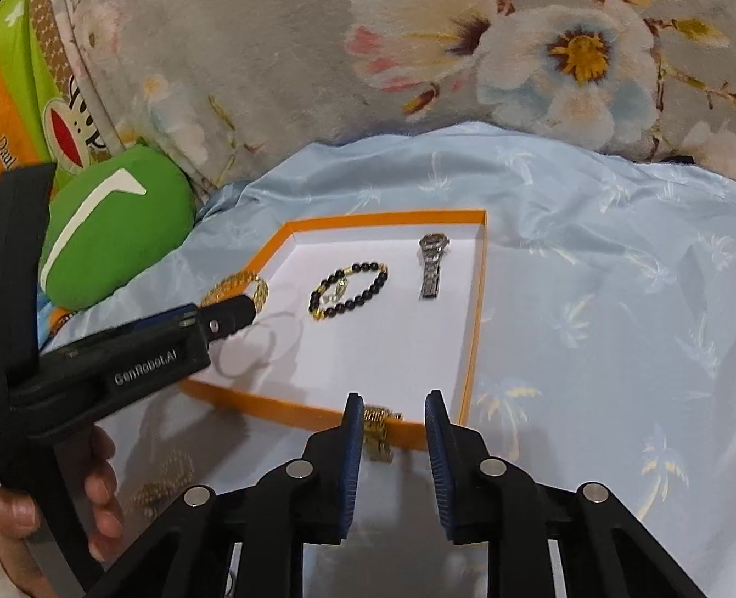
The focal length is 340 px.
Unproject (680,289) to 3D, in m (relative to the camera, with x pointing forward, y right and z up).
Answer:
(0.179, 0.239, 0.012)

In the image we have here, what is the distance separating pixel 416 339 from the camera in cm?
22.7

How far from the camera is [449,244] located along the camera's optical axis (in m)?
0.295

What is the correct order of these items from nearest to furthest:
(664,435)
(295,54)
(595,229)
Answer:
(664,435)
(595,229)
(295,54)

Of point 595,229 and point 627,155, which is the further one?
point 627,155

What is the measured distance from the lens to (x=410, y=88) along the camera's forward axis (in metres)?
0.341

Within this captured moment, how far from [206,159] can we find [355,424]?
1.824 feet

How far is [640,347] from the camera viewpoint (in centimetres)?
16.5

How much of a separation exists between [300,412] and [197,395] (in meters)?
0.105

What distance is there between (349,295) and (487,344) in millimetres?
121

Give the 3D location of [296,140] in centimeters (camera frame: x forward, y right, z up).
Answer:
(44.0, -10.5, 22.5)

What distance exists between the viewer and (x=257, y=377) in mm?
236

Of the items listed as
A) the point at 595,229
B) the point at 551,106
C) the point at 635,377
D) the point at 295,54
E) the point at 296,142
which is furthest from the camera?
the point at 296,142

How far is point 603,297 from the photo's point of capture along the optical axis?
0.666 ft

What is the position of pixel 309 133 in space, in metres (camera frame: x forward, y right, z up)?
(0.429, -0.084, 0.230)

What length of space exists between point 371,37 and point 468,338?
337 millimetres

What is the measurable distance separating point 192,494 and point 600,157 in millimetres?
406

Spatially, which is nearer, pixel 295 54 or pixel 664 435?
pixel 664 435

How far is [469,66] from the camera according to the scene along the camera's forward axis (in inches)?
11.73

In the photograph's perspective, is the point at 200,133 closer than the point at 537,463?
No

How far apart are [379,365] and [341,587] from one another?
0.451 feet

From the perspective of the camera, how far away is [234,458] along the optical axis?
0.184 meters

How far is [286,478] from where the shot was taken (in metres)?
0.071
